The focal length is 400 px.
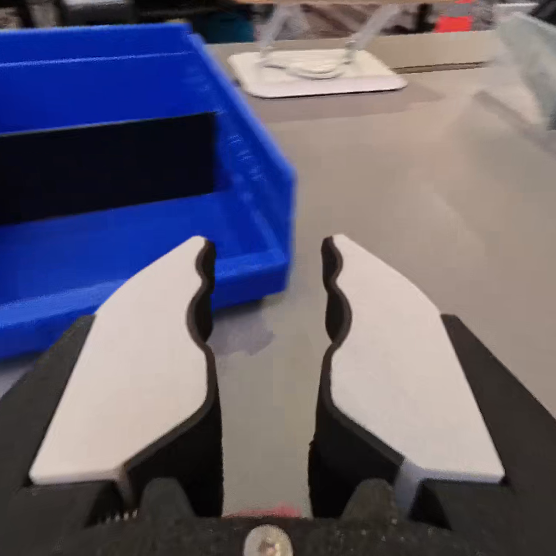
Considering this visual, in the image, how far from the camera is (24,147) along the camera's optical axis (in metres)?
0.278

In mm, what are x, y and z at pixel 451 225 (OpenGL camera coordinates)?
(151, 46, -355)

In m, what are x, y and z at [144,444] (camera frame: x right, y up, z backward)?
(-0.022, -0.027, -0.065)

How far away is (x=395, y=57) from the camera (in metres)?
0.666

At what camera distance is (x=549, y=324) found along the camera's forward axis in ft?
0.922

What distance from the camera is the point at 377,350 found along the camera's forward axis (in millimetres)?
83

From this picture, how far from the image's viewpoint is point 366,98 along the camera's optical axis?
54.1 centimetres

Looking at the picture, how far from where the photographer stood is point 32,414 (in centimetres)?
7.0

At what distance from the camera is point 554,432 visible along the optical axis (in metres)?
0.068

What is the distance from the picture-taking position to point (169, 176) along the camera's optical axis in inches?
13.13

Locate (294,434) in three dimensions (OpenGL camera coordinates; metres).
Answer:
(0.008, -0.084, -0.219)

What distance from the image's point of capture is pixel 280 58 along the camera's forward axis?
24.10 inches
